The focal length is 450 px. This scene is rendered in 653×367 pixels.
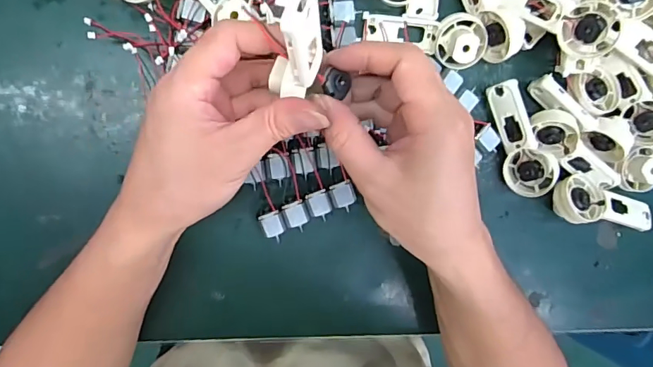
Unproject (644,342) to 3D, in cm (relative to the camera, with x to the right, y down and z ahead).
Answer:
(55.7, 27.8, 79.5)

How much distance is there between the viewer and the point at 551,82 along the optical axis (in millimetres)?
351

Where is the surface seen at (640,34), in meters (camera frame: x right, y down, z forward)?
(0.233, -0.110, 0.336)

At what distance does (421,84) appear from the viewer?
9.08 inches

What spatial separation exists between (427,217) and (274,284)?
0.577 feet

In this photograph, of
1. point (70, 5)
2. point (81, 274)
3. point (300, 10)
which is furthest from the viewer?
point (70, 5)

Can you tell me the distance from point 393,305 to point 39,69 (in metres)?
0.324

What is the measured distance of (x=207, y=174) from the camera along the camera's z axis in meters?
0.238

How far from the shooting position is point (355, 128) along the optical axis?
0.814 ft

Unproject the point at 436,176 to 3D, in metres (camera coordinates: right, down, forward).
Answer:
(0.057, -0.003, 0.235)

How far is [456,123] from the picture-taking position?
0.766 ft

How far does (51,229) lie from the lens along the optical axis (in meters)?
0.344

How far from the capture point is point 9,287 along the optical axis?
34.4 cm

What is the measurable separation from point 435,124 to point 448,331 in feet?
0.572

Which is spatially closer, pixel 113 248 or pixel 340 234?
pixel 113 248

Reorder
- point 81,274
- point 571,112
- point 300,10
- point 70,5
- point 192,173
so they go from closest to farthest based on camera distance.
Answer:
point 300,10 → point 192,173 → point 81,274 → point 70,5 → point 571,112

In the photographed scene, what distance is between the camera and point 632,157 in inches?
14.90

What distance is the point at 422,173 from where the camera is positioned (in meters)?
0.235

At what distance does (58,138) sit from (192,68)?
17.1cm

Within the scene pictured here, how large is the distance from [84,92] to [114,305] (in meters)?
0.162

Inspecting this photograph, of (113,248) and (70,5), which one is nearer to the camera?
(113,248)

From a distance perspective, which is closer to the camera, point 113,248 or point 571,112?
point 113,248

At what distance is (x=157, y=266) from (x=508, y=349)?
240 mm
